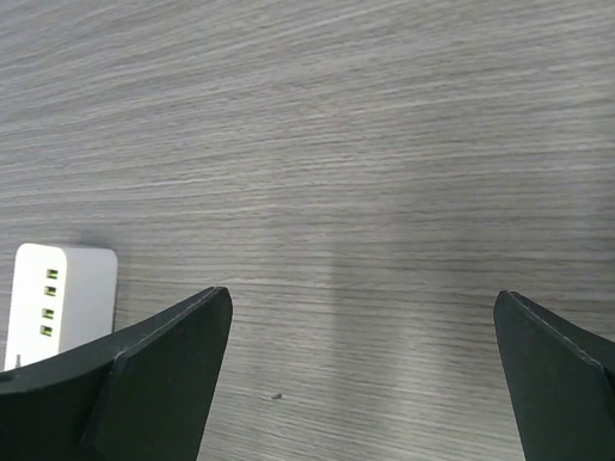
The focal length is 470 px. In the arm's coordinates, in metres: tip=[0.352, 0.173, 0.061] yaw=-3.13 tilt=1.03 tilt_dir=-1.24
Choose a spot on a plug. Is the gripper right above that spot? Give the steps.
Plug: at (65, 284)
Going straight down, the gripper lands at: (413, 300)
Gap right in the picture: about -0.185 m
Gap up in the picture: about 0.004 m
Picture right, in the arm's axes = (cos(yaw), sin(yaw)) = (cos(-3.13), sin(-3.13)) = (-1.000, -0.012)
Picture up, in the arm's axes = (-sin(yaw), cos(yaw)) = (0.012, -1.000)
Move = gap right * picture right + gap up * picture up = -0.185 * (-1.000, -0.012) + 0.004 * (0.012, -1.000) = (0.185, -0.002) m
Target = tip + move = (0.352, 0.173) + (0.185, -0.002) = (0.537, 0.171) m
Length of the move = sqrt(0.185^2 + (-0.002)^2) = 0.185 m
Lined up (within 0.02 m)? 0.185 >= 0.02, so no
